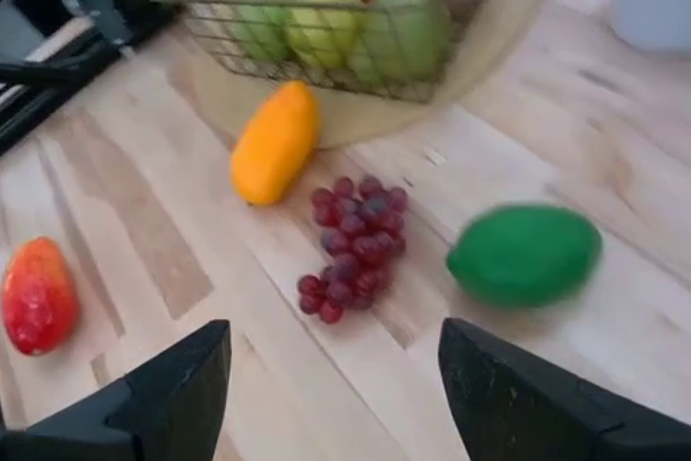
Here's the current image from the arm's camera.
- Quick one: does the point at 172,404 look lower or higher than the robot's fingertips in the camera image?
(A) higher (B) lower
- B
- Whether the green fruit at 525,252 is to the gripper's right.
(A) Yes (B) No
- A
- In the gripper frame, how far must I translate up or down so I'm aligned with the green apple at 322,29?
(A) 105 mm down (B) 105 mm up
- B
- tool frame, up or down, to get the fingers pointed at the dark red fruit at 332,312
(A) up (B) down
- B
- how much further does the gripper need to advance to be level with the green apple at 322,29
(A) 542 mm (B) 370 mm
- B
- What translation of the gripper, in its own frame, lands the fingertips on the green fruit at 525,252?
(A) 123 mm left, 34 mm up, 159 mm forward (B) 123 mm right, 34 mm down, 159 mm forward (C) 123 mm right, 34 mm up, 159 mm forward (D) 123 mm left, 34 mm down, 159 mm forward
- B
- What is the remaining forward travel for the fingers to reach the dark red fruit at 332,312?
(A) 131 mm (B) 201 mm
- B
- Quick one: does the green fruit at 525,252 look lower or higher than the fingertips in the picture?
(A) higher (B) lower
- A
